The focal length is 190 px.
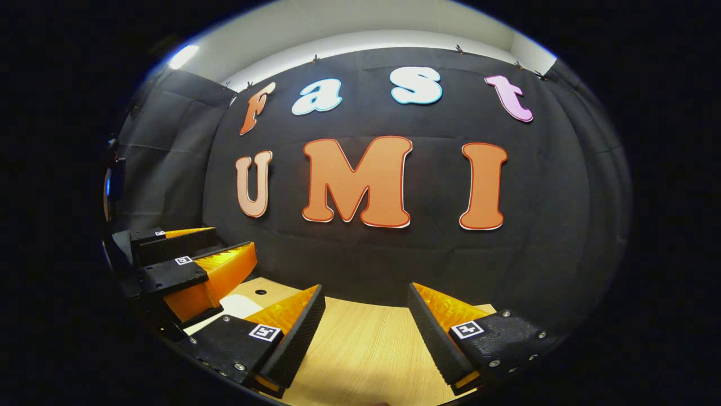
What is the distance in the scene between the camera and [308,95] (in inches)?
24.54

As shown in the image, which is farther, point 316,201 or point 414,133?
point 316,201

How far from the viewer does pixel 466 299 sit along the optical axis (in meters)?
0.510

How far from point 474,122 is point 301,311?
0.681m

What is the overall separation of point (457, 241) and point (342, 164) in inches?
18.30

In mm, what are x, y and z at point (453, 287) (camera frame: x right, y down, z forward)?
(325, 317, 520)

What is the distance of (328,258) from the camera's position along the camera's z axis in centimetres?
63.3

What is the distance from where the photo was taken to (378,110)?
542 mm

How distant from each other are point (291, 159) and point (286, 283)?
61.5cm

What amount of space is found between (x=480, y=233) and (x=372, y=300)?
480mm

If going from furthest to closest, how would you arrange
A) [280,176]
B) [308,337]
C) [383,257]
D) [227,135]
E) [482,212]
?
[227,135], [280,176], [383,257], [482,212], [308,337]

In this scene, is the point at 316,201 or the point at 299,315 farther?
the point at 316,201

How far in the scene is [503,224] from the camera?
45.3 centimetres

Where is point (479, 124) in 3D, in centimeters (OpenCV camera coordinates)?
(39.5, -32.0, 44.8)

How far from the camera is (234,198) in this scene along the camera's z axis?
28.95 inches

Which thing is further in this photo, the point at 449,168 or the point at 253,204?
the point at 253,204

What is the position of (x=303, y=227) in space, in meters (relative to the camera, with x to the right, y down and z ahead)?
(-0.215, 0.080, 0.642)

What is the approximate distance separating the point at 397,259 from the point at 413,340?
0.319 meters

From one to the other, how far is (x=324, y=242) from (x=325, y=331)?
0.358 meters

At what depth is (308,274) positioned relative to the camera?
0.671m

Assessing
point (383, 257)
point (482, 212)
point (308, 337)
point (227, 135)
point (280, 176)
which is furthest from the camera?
point (227, 135)

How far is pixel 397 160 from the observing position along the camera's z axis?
0.531 m

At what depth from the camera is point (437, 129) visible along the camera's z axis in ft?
1.616
